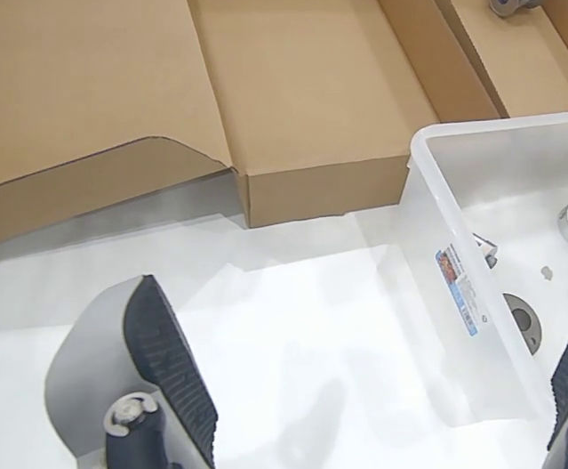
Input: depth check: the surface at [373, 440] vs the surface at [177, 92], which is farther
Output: the surface at [177, 92]
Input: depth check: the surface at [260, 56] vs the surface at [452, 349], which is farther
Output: the surface at [260, 56]
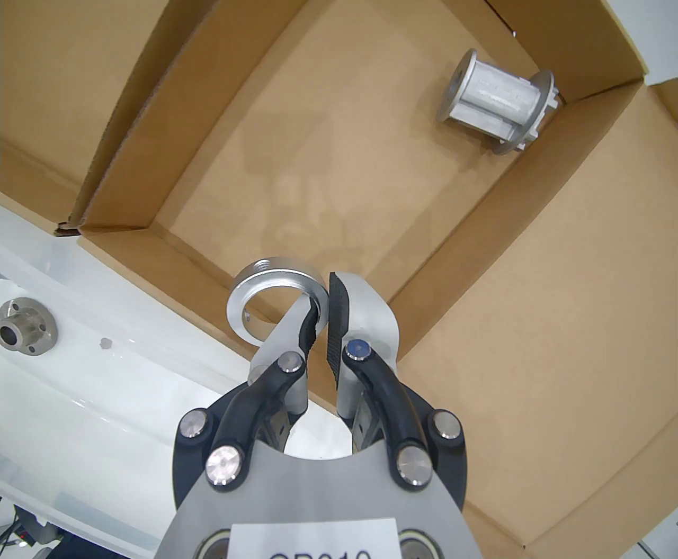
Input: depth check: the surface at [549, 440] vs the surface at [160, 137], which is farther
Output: the surface at [549, 440]
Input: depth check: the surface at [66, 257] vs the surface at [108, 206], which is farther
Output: the surface at [66, 257]
